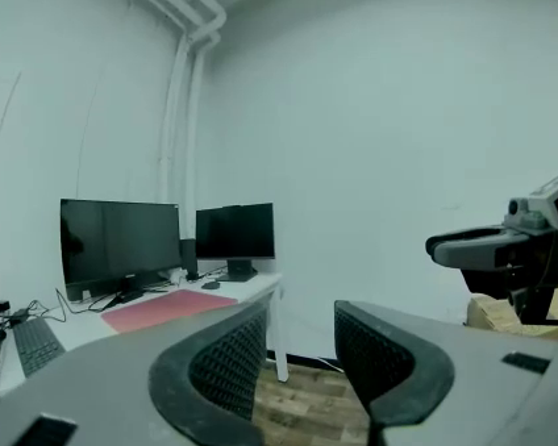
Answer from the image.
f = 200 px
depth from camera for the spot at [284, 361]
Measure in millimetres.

1227 mm

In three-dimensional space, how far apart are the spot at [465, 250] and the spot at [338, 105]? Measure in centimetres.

131.6 cm

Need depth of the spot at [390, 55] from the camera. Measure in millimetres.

971 mm

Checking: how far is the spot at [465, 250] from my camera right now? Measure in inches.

5.6 in

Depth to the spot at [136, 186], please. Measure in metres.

1.122 m

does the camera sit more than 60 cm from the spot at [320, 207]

Yes

